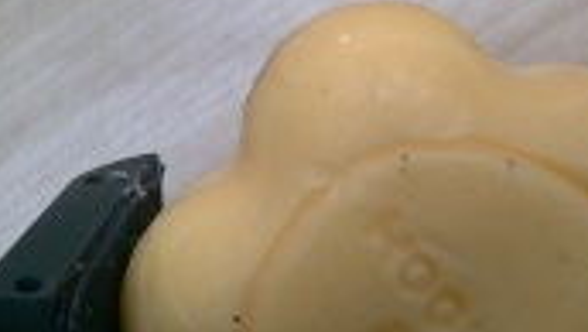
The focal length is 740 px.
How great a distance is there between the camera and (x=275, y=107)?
0.237ft

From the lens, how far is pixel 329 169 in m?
0.068

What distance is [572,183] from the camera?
0.217 feet

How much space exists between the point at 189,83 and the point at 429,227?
2.63 inches

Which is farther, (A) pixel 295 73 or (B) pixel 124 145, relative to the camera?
(B) pixel 124 145

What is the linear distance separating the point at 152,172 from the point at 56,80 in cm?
3.9

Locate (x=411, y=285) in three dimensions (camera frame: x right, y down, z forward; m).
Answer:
(0.011, 0.011, 0.066)

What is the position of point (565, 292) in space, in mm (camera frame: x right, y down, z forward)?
(25, 11, 66)

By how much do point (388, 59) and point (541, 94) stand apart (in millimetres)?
15

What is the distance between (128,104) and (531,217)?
0.252 feet

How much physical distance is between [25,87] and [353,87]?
0.074 m

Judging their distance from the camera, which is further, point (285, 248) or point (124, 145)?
point (124, 145)

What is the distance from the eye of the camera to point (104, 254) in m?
0.077

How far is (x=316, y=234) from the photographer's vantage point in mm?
67

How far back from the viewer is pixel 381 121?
0.067m

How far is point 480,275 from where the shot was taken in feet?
0.215

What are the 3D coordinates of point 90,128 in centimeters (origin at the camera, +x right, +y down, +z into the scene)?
(-3.3, -0.6, 12.3)

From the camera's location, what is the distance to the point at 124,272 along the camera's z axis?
81 millimetres

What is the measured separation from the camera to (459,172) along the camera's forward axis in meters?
0.065
